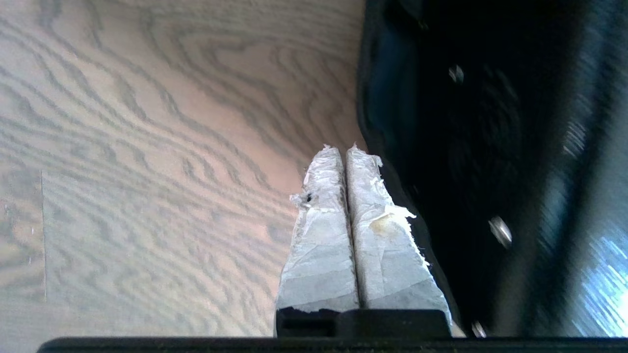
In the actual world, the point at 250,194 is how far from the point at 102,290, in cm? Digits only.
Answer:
16
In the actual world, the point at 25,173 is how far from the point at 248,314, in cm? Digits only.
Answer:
21
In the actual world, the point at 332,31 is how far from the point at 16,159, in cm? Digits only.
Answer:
25
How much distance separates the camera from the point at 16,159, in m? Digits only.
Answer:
0.23
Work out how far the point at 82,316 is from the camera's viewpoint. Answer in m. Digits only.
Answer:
0.28
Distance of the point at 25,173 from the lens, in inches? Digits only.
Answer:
9
